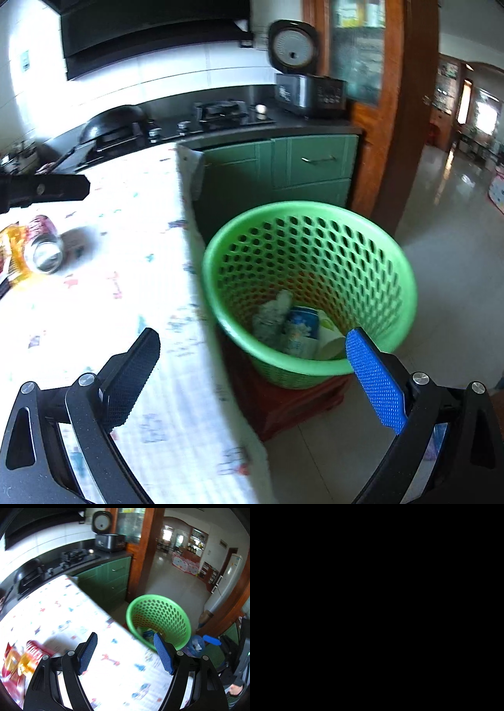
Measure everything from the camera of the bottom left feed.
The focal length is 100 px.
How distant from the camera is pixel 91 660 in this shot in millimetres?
206

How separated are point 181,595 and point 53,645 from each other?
222.9 cm

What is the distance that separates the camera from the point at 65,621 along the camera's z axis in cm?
26.8

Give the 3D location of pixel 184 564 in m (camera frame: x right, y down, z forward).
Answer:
(2.170, -1.669, 2.846)

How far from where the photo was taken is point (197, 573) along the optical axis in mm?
2925

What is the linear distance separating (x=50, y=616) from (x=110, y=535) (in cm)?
85.4

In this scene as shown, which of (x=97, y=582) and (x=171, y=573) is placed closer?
(x=97, y=582)

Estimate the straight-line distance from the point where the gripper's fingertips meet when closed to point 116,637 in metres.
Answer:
0.14

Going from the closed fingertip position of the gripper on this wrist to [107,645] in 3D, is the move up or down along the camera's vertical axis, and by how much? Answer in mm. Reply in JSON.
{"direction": "down", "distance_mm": 64}

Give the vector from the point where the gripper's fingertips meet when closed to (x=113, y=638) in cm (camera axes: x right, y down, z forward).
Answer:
(-3.5, 4.7, 12.7)

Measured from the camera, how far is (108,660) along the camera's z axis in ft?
0.70

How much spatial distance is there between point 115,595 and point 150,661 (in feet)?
3.18

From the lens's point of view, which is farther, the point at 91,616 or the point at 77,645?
the point at 91,616

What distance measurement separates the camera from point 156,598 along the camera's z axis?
0.44 meters

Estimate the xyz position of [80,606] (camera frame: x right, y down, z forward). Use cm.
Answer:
(-16.3, -0.8, 31.9)

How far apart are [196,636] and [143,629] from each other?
86.1 cm

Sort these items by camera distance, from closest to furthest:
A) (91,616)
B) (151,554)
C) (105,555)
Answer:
(91,616) → (105,555) → (151,554)

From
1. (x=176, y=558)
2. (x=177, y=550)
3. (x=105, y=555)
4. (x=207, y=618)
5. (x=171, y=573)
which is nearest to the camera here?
(x=105, y=555)

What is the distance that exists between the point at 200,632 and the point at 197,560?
378.3 cm

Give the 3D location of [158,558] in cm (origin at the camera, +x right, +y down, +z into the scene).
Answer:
(137.3, -216.7, 355.2)

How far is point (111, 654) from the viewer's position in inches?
8.87

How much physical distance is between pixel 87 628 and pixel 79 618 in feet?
0.16

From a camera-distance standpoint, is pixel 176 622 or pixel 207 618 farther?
pixel 207 618

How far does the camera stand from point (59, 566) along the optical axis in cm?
57.6

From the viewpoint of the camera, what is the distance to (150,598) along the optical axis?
436mm

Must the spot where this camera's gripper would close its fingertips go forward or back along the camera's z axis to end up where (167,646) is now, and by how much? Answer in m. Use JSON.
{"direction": "back", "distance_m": 0.047}

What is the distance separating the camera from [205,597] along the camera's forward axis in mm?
2043
